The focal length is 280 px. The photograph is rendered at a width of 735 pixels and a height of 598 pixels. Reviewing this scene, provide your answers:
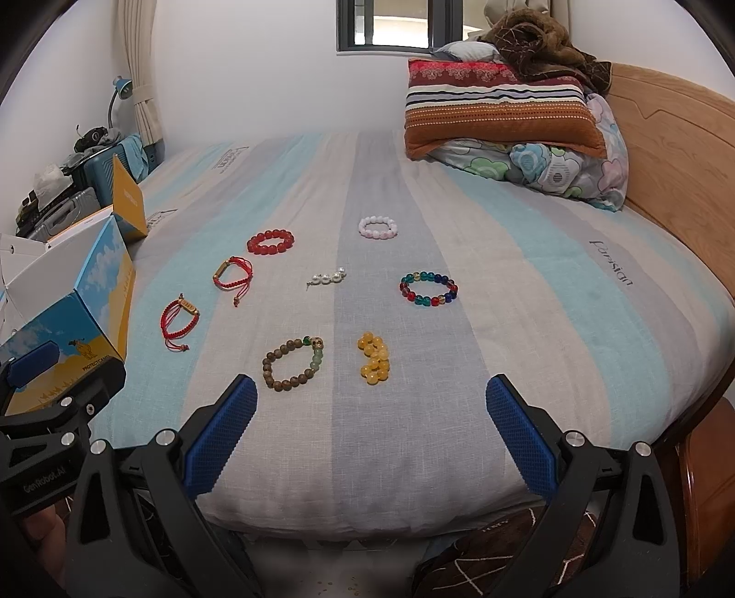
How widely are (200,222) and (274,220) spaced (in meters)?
0.19

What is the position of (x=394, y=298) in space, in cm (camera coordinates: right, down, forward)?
(2.2, -0.2, 32.6)

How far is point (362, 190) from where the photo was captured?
2.066ft

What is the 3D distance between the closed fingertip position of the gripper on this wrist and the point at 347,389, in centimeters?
11.8

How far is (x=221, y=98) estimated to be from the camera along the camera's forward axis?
0.94m

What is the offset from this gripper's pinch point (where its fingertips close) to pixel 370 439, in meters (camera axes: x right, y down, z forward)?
(-0.005, 0.073, 0.075)

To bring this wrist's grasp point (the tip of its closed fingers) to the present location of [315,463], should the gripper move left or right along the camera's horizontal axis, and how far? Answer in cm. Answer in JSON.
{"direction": "left", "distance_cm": 4.7}

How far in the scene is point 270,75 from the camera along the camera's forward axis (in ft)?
3.01

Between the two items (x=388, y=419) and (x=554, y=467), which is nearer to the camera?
(x=554, y=467)

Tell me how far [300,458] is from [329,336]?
0.416ft

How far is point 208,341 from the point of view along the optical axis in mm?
269

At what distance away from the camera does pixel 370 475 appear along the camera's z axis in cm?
18.4

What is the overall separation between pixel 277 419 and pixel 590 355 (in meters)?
0.34

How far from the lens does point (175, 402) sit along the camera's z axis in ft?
0.70

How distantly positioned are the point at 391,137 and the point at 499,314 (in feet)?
3.29

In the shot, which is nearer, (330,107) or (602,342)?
(602,342)

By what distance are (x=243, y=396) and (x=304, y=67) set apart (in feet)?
4.53

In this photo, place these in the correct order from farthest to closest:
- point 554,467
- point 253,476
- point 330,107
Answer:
point 330,107 > point 253,476 > point 554,467

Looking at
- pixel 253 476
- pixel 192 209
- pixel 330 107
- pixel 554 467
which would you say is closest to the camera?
pixel 554 467

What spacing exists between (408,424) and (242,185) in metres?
0.77

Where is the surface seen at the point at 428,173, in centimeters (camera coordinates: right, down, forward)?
(15.5, -37.2, 76.3)

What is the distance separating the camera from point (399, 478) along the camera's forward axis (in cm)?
18.3

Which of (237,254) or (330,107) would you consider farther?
(330,107)

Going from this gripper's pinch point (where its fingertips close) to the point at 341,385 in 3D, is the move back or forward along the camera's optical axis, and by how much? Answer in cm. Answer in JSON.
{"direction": "forward", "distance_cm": 11.0}

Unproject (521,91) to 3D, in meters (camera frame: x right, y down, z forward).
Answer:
(0.452, -0.644, 0.611)

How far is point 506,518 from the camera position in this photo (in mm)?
191

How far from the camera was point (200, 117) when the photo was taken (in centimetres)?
98.0
